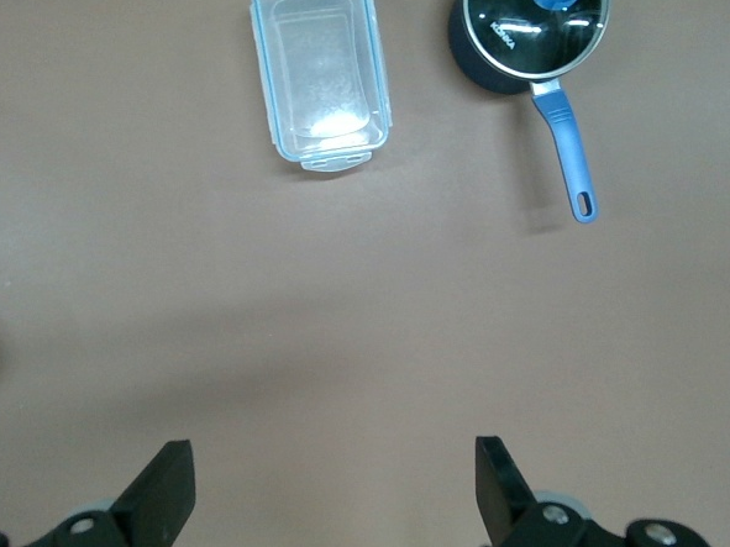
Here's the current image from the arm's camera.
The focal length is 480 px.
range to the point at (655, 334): 671mm
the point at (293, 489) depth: 652mm
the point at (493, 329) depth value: 653mm
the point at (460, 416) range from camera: 661mm
